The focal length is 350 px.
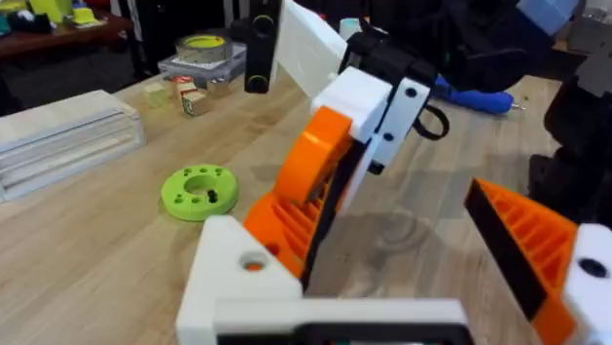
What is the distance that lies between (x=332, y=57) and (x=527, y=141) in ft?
1.512

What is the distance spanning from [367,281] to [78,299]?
265mm

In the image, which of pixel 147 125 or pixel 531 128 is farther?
pixel 531 128

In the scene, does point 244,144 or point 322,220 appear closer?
point 322,220

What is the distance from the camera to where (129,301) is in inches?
12.37

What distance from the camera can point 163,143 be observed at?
1.717ft

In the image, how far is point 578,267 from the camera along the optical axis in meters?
0.111

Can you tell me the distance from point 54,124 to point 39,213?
12.4 cm

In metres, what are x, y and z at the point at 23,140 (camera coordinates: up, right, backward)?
(0.038, -0.342, -0.425)

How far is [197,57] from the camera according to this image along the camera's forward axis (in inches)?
27.16

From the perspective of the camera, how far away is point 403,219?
0.418 meters

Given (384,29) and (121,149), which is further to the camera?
(121,149)

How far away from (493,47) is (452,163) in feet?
0.848

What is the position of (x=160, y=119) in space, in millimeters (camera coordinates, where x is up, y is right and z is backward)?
(87, -241, -582)

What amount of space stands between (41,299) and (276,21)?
12.69 inches

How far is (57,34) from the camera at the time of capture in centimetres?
125.1

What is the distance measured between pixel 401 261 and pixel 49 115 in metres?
0.485

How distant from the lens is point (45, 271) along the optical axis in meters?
0.335

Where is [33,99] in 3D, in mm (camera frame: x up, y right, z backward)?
(506, -1901, -2451)

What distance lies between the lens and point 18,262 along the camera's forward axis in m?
0.341

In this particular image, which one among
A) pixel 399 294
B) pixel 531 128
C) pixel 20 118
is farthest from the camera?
pixel 531 128

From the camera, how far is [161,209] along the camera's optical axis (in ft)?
1.350

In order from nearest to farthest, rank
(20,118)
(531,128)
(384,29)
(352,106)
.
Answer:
(352,106) < (384,29) < (20,118) < (531,128)
